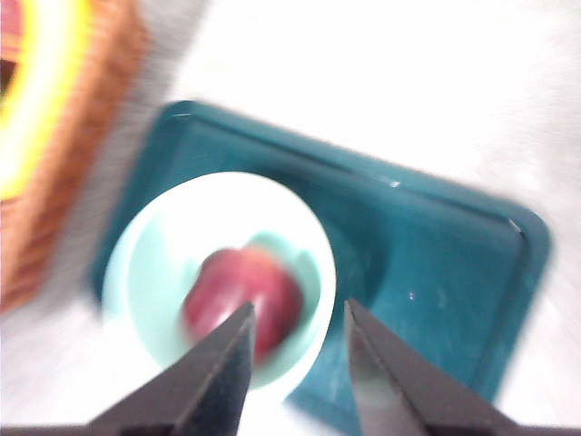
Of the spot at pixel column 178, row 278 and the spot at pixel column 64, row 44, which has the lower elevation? the spot at pixel column 178, row 278
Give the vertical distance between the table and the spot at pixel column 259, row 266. 4.6 centimeters
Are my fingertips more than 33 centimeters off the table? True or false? false
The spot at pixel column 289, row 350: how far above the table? 4.0 centimeters
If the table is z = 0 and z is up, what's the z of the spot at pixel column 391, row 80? 0.0 centimeters
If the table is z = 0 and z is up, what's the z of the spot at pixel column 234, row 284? 5.3 centimeters
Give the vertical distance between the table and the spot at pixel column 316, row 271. 3.4 centimeters
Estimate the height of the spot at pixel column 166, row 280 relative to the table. 3.3 centimeters
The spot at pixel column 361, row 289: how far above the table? 0.0 centimeters
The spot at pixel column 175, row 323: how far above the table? 3.3 centimeters
